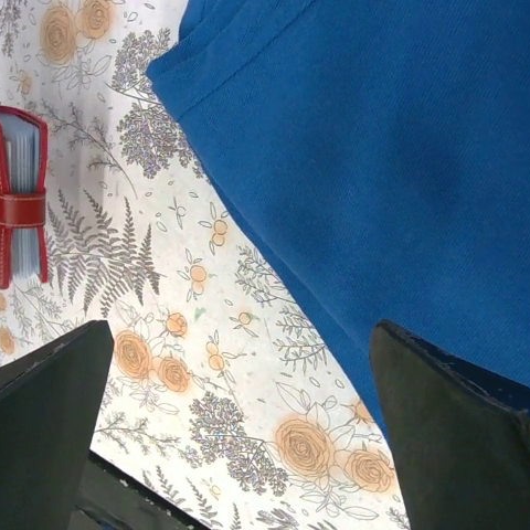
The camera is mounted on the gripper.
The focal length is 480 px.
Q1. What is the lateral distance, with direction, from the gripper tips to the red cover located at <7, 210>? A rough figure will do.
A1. left by 14 cm

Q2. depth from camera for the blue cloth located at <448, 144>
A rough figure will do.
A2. approx. 19 cm

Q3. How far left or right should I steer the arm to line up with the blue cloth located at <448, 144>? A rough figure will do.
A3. right by 8 cm

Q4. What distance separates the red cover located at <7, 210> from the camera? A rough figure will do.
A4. approx. 28 cm

